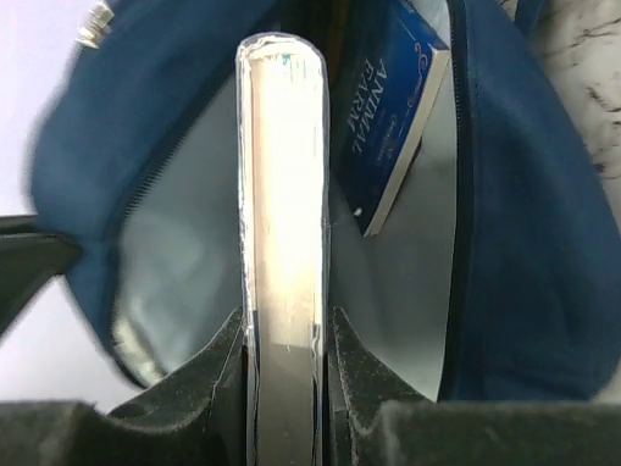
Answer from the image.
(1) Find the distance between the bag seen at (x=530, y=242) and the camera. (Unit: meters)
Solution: around 0.223 m
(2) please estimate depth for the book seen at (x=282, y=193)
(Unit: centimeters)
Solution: around 10.9 cm
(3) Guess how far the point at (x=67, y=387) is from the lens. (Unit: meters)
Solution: around 0.681 m
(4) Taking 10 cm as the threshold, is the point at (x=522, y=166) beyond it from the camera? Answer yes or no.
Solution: yes
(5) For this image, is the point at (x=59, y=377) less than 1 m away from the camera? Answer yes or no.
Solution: yes
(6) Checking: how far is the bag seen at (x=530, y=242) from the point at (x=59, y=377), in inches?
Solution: around 26.8 in
